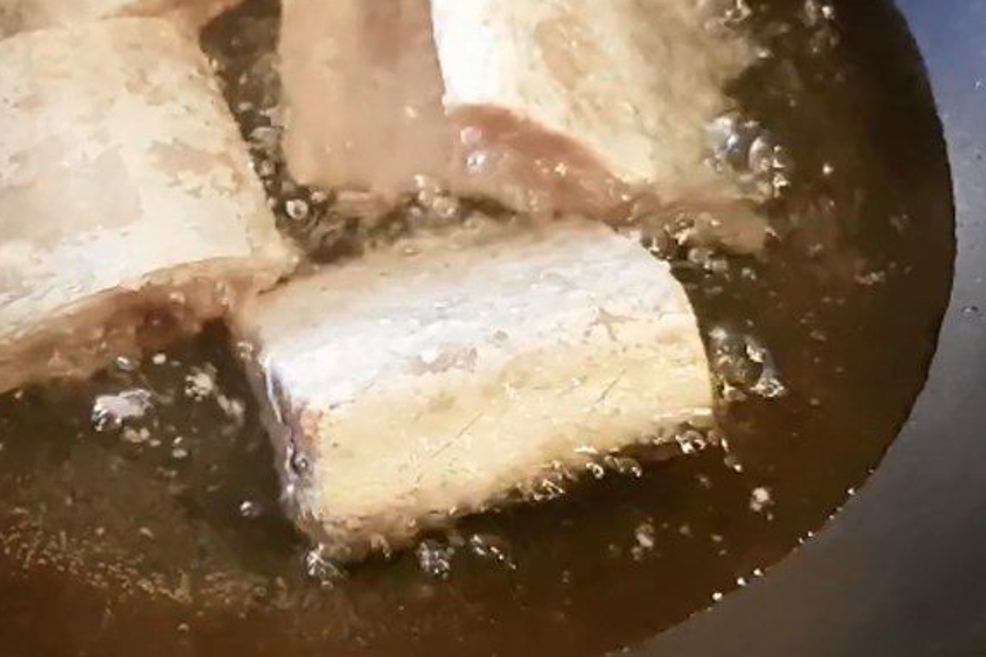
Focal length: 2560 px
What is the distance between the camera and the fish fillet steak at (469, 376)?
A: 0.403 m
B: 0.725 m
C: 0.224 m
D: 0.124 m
A

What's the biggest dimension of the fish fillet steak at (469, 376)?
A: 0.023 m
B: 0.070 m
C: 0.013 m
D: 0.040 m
B

